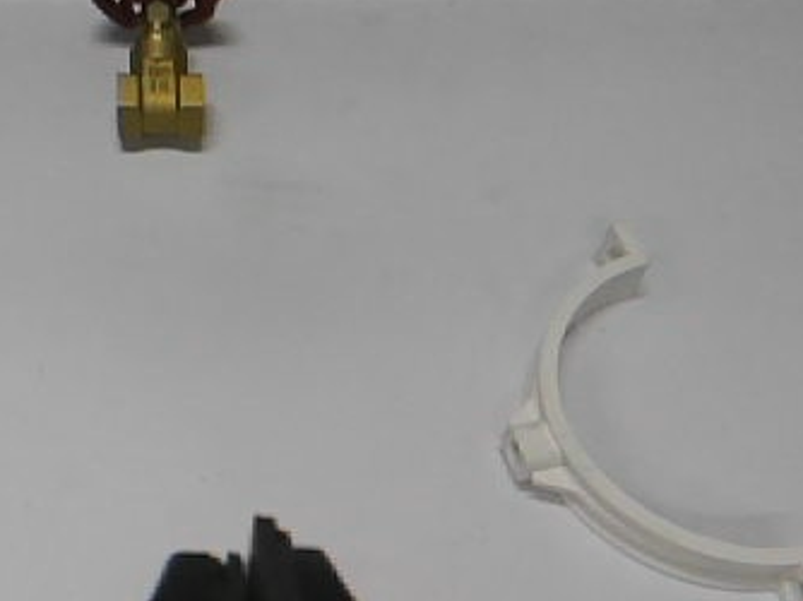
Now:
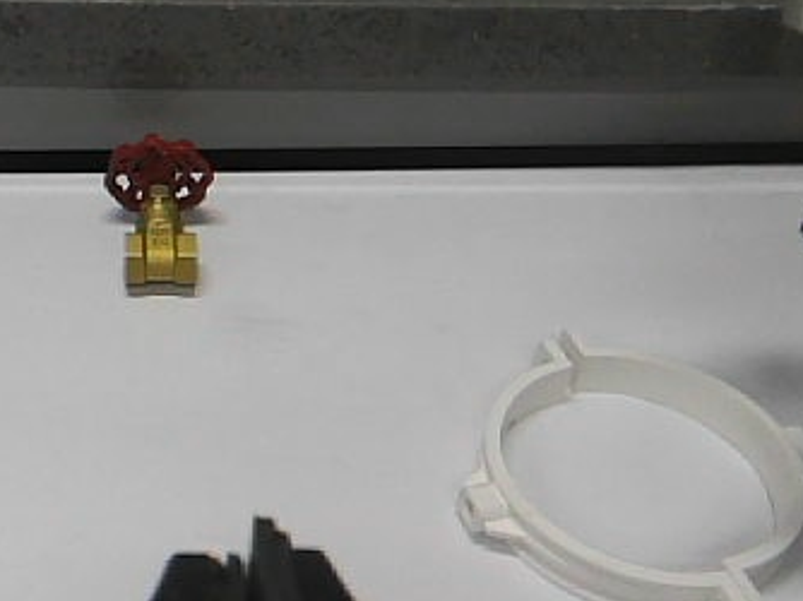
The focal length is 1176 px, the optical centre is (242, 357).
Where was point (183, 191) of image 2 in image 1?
[189, 3]
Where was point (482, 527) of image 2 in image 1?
[528, 476]
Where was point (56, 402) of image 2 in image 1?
[39, 298]
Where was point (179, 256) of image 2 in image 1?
[182, 105]
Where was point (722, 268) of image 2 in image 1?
out of view
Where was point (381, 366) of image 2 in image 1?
[420, 247]
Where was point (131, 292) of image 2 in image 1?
[126, 146]
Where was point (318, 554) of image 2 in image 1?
on the gripper
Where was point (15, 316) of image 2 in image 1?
out of view
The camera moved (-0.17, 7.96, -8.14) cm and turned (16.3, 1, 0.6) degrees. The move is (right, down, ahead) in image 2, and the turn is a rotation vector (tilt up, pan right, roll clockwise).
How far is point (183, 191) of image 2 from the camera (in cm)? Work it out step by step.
Match in image 1: (189, 3)
Lens distortion: small
Without the rotation = (189, 3) rotated by (-16.3, -1, -0.6) degrees = (169, 348)
Shift in y = 348 - 191 = 157 px
Pixels from centre = 348 - 357 = -9 px
Depth = (focal length × move down - pixels from centre × move ahead) / shift = (1176 × 7.96 - (-9) × (-8.14)) / 157 = (9360.96 - 73.26) / 157 = 9287.7 / 157 = 59.2 cm
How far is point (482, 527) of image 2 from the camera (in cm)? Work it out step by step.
Match in image 1: (528, 476)
Lens distortion: small
Without the rotation = (528, 476) rotated by (-16.3, -1, -0.6) degrees = (529, 829)
Shift in y = 829 - 527 = 302 px
Pixels from centre = 829 - 357 = 472 px
Depth = (focal length × move down - pixels from centre × move ahead) / shift = (1176 × 7.96 - 472 × (-8.14)) / 302 = (9360.96 - (-3842.08)) / 302 = 13203.04 / 302 = 43.7 cm
